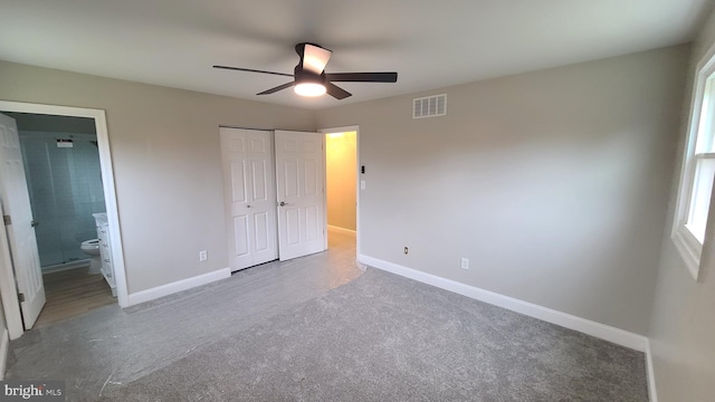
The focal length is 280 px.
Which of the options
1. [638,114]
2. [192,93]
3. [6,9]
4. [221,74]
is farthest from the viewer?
[192,93]

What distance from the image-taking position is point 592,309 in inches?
99.3

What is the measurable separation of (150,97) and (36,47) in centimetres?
100

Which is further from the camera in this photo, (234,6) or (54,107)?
(54,107)

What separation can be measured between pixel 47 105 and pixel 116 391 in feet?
8.33

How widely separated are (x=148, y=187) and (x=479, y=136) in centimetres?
372

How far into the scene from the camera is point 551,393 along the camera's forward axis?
6.25 ft

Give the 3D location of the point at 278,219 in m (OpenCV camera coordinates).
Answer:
(-1.24, 0.29, 4.40)

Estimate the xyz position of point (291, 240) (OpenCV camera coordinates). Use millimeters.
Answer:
(-1091, 651, 4578)

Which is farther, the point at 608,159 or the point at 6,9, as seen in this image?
the point at 608,159

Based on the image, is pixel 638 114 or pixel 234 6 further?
pixel 638 114

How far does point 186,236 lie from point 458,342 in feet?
10.7

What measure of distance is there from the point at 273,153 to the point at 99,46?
92.3 inches

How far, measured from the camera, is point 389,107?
3770mm

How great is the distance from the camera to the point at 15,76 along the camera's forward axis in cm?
238

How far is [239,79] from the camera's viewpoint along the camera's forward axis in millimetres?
2914

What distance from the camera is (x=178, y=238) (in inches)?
133

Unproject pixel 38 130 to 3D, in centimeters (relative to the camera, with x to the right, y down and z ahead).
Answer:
(-451, -100, 395)

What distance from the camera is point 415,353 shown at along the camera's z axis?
230cm

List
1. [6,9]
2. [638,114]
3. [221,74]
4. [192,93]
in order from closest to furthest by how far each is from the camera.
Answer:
[6,9], [638,114], [221,74], [192,93]

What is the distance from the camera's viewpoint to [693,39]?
1.95 m

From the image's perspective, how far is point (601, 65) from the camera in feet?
7.61

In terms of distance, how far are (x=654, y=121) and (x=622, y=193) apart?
59 centimetres
